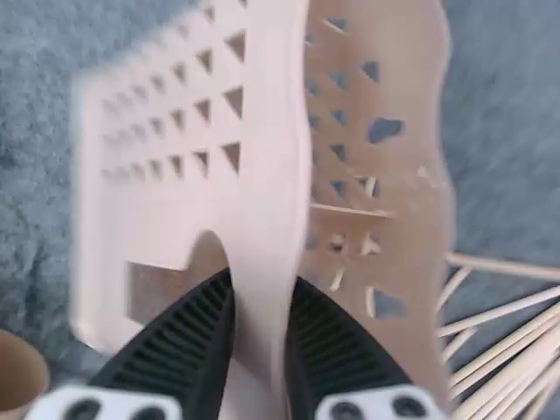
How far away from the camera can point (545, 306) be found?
284mm

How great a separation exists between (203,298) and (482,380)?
0.249 meters

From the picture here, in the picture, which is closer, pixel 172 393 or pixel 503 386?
pixel 172 393

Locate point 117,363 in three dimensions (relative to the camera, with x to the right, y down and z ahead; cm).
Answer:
(-3.6, 3.3, 8.4)

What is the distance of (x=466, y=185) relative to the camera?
282 millimetres

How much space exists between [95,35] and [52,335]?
199 mm

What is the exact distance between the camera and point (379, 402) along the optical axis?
0.074 meters

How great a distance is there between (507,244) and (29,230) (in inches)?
12.87

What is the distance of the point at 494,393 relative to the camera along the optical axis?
275mm

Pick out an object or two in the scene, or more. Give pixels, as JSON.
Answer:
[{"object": "basket", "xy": [395, 249]}]

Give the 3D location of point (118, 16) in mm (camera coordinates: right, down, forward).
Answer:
(-114, -130, 265)

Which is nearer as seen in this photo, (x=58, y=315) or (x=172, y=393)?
(x=172, y=393)

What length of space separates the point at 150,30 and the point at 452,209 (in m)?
0.242

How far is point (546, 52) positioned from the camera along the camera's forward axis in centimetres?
29.1

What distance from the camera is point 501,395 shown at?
27.6 cm

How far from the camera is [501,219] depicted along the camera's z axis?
0.285 m

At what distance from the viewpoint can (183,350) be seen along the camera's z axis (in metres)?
0.091

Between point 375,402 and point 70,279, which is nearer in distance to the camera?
point 375,402
